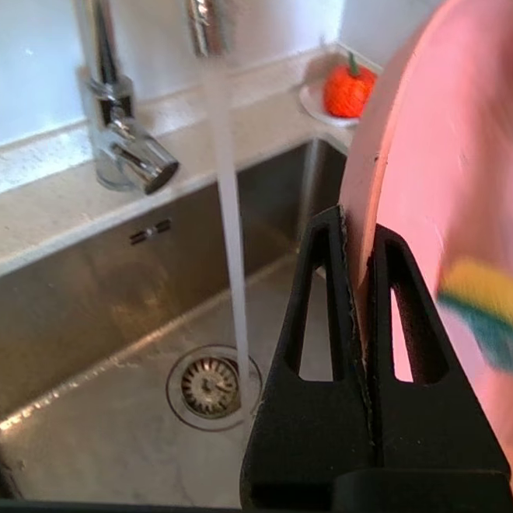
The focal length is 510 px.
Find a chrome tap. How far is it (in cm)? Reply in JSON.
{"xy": [110, 84], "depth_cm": 45.9}
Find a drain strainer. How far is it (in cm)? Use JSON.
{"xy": [211, 388], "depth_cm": 67.1}
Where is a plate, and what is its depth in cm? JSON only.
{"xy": [472, 177], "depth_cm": 21.5}
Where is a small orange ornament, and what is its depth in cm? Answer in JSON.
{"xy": [347, 92], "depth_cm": 65.3}
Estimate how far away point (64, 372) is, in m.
0.622
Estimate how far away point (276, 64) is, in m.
0.689
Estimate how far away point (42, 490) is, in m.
0.566
